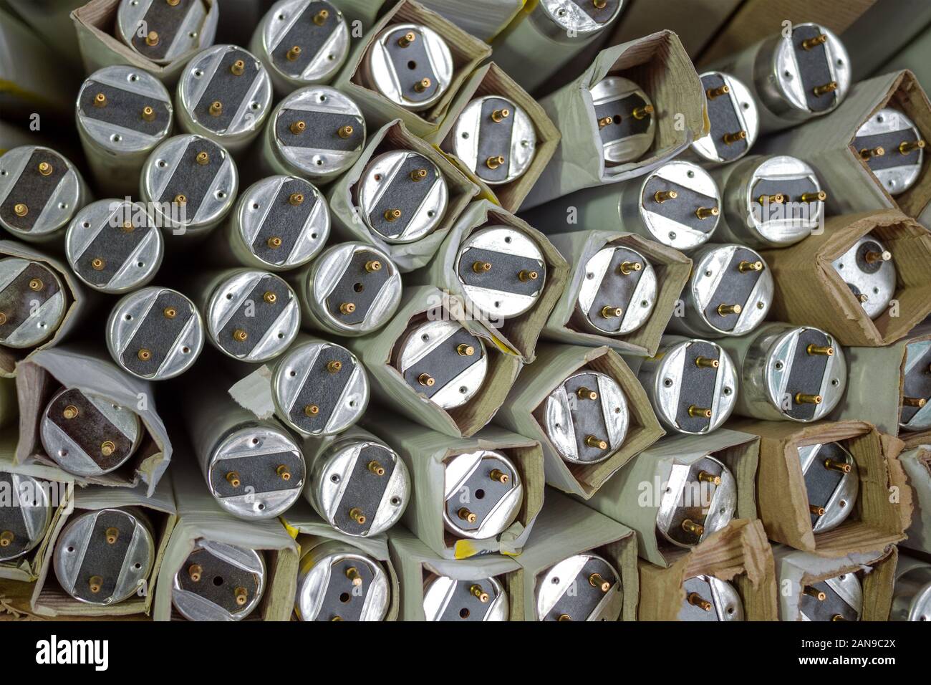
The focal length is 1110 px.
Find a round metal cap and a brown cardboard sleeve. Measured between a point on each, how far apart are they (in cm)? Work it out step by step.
Round metal cap: at (89, 433), depth ≈ 26.8 cm
Brown cardboard sleeve: at (434, 479), depth ≈ 27.6 cm
Offset across the image ≈ 8.4 cm
Depth offset = 27.6 - 26.8 = 0.8 cm
Distance = √(offset across the image² + depth offset²) = √(8.4² + 0.8²) = 8.4 cm
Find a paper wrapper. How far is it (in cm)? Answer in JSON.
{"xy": [792, 492], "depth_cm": 29.2}
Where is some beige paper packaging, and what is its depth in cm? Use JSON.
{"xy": [582, 124], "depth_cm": 29.0}
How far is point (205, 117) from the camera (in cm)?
27.6
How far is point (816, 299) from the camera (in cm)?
30.5
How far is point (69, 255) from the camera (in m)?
0.27
